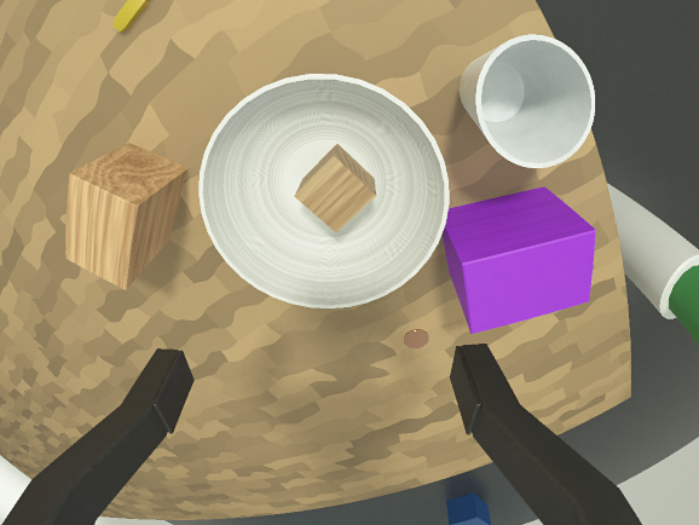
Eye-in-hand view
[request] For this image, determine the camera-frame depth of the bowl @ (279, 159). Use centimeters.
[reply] Around 25.6 cm.
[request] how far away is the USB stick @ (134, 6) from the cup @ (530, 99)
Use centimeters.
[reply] Just about 29.8 cm.
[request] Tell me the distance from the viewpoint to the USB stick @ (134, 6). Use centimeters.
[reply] Close to 18.7 cm.
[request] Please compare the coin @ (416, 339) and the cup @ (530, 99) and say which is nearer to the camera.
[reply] Going with the cup.
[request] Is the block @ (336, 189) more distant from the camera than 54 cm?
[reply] No.
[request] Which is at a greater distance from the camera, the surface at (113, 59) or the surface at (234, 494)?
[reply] The surface at (234, 494) is further.
